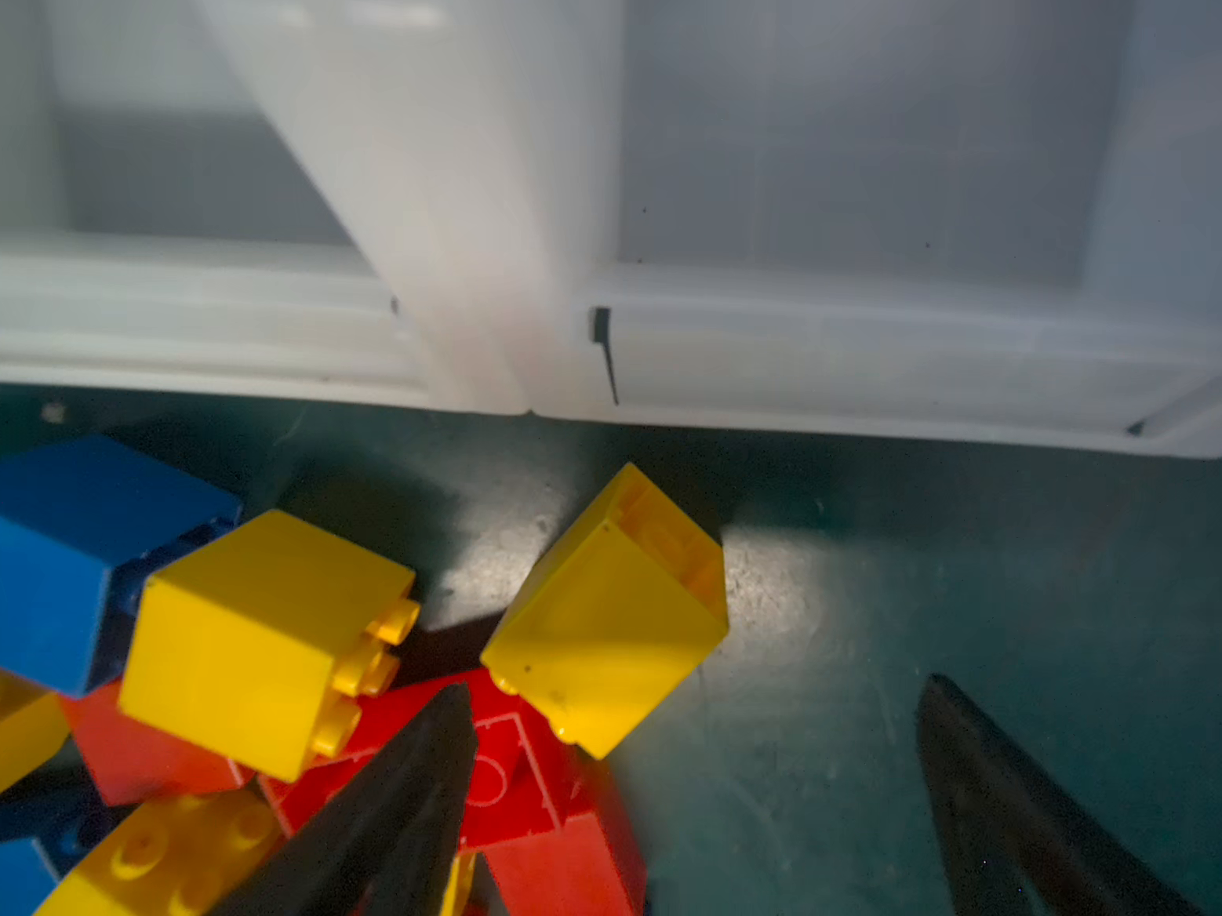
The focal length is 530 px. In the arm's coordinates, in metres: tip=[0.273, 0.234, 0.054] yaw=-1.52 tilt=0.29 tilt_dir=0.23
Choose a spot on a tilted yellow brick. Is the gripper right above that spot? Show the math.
Tilted yellow brick: at (606, 618)
Spot straight below the gripper: (676, 689)
Error right in the picture: about -0.013 m
Error up in the picture: about 0.013 m
Picture right, in the arm's axes = (cos(yaw), sin(yaw)) = (cos(-1.52), sin(-1.52)) = (0.051, -0.999)
Picture up, in the arm's axes = (-sin(yaw), cos(yaw)) = (0.999, 0.051)
Move = error right * picture right + error up * picture up = -0.013 * (0.051, -0.999) + 0.013 * (0.999, 0.051) = (0.012, 0.014) m
Goal = tip + move = (0.273, 0.234) + (0.012, 0.014) = (0.285, 0.248) m
Distance to move = sqrt(0.012^2 + 0.014^2) = 0.018 m
Lined up (within 0.02 m)? 0.018 < 0.02, so yes
